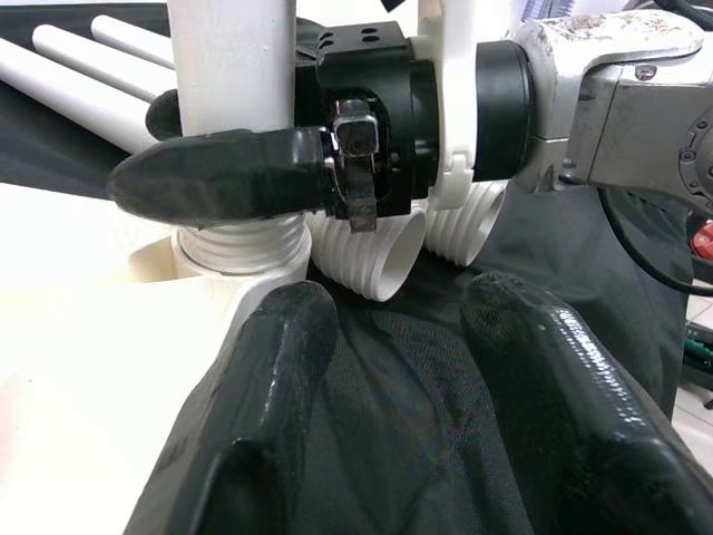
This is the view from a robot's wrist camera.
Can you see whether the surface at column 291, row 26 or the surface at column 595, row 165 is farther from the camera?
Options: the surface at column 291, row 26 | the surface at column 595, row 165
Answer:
the surface at column 595, row 165
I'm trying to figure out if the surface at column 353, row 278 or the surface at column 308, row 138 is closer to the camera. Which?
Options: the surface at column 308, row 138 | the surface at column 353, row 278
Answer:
the surface at column 308, row 138
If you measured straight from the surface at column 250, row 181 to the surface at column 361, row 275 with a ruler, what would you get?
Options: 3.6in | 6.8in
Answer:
3.6in
